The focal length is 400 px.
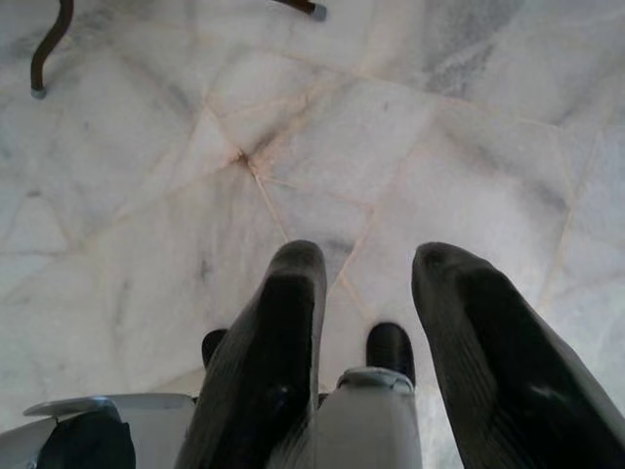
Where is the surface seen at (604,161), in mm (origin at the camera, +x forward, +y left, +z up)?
(626, -466, 116)

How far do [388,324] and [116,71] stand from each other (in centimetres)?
79.3

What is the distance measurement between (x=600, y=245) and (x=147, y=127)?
2.800 ft

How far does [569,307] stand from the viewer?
604 mm

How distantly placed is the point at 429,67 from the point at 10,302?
947mm

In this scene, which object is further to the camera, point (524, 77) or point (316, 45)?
point (316, 45)

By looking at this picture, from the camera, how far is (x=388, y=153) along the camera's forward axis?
2.266 feet

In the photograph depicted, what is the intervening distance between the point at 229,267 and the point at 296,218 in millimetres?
150

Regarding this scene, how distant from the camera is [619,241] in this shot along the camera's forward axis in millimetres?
604

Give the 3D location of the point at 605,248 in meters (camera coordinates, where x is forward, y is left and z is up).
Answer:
(0.606, -0.454, -0.022)

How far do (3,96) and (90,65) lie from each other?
0.750 feet

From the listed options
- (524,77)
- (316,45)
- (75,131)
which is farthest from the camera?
(75,131)

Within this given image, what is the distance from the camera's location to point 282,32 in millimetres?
782

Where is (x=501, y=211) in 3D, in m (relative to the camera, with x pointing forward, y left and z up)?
(0.641, -0.308, 0.037)

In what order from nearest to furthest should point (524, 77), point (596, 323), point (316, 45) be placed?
point (596, 323), point (524, 77), point (316, 45)

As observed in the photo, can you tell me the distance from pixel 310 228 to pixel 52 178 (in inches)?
23.52

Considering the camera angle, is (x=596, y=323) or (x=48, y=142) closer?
(x=596, y=323)

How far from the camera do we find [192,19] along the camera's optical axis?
33.60 inches

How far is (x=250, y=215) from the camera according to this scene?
0.719 meters

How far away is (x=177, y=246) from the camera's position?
73.8cm

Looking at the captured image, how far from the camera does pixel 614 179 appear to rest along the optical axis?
2.030ft

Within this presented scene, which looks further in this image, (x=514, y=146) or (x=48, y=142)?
(x=48, y=142)

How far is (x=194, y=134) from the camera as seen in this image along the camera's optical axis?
78.2 cm
